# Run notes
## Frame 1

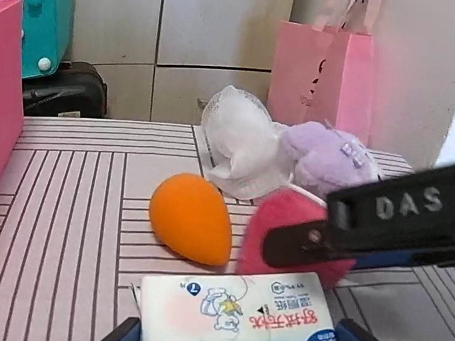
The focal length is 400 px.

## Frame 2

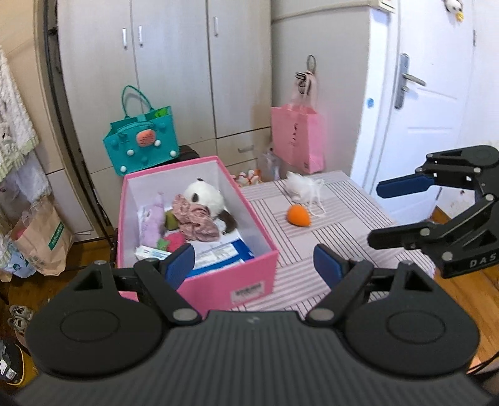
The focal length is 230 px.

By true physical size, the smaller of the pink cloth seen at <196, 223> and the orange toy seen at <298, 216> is the orange toy.
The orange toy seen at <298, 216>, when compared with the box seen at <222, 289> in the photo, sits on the right.
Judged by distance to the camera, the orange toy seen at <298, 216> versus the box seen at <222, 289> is farther.
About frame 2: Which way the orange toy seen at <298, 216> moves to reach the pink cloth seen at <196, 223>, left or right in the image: left.
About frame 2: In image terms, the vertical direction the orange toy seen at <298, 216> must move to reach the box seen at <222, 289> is down.
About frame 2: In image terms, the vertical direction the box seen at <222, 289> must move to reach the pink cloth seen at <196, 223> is up.
